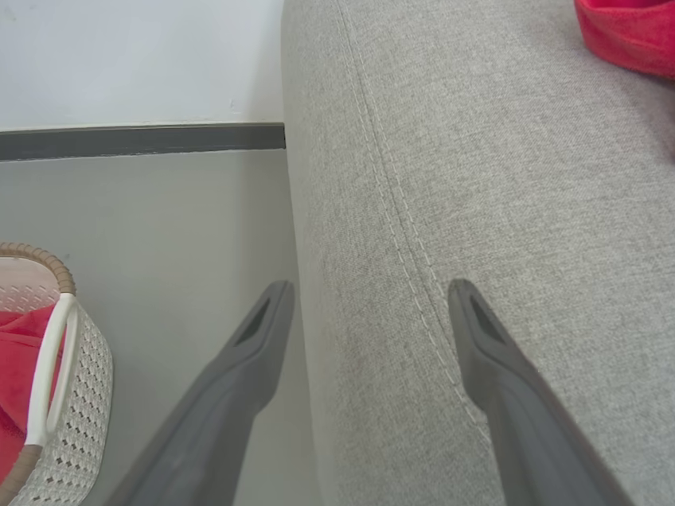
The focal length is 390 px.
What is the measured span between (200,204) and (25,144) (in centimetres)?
26.8

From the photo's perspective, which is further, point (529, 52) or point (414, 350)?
point (529, 52)

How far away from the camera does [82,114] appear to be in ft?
1.944

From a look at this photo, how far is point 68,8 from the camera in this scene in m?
0.484

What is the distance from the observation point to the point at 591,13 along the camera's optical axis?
15.2 cm

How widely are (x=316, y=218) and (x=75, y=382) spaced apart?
0.265m

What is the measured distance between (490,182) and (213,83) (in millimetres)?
521

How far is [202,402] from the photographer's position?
2.82 inches

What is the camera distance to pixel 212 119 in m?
0.610

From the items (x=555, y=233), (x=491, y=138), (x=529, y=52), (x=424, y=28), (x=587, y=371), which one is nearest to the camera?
(x=587, y=371)

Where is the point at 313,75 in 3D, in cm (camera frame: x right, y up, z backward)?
(-1.4, 10.7, -24.9)

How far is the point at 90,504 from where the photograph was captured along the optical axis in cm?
35.9

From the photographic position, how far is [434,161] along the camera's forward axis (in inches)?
6.02

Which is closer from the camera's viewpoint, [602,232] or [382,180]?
[602,232]

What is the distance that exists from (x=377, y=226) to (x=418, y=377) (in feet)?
0.202

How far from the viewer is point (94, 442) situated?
361 mm

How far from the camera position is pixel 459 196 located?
0.141 metres

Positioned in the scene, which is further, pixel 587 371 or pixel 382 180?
pixel 382 180

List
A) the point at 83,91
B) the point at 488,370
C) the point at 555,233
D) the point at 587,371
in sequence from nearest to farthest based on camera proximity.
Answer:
the point at 488,370 → the point at 587,371 → the point at 555,233 → the point at 83,91

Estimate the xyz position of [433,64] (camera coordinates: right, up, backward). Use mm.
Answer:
(45, 88, -184)

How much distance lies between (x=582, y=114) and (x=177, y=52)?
0.522m

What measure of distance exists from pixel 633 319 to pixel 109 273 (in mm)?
556

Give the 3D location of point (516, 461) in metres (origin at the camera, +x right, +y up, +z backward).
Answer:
(0.031, -0.036, -0.061)
